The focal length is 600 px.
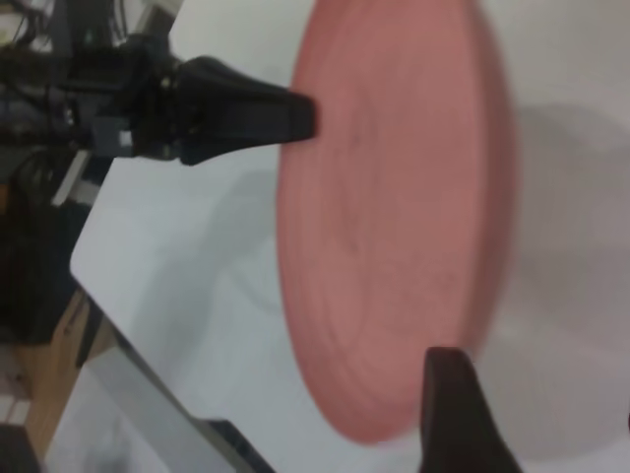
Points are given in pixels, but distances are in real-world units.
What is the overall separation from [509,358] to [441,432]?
0.846 ft

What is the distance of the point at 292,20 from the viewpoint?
1.952ft

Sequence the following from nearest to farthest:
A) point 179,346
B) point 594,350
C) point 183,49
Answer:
point 594,350, point 179,346, point 183,49

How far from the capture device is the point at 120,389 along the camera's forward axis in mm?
1305

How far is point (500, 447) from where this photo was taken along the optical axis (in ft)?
0.291

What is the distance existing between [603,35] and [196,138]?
0.799 feet

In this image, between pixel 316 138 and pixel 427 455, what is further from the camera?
pixel 316 138

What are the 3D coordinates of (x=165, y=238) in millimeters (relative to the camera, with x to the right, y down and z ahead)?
(-157, -3, 653)

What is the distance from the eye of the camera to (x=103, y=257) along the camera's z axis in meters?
0.754

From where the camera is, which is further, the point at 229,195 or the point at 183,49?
the point at 183,49

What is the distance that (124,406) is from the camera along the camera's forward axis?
1275mm

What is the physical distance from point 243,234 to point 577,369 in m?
0.323

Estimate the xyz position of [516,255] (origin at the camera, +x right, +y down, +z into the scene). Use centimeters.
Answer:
(11.9, 0.8, 34.8)

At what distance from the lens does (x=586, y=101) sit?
1.142ft

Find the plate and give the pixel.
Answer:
[393,217]

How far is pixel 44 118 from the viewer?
30.6 centimetres

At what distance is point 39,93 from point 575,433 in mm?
314

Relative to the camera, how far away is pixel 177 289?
23.77 inches
